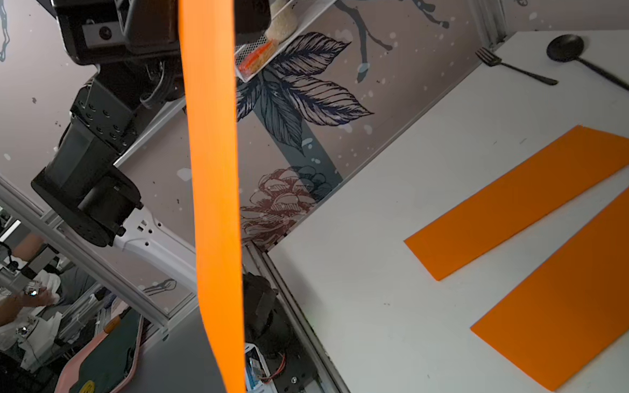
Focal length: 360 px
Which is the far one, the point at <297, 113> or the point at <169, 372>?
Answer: The point at <297, 113>.
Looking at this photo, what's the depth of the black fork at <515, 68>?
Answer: 32.8 inches.
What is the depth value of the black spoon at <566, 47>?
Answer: 30.3 inches.
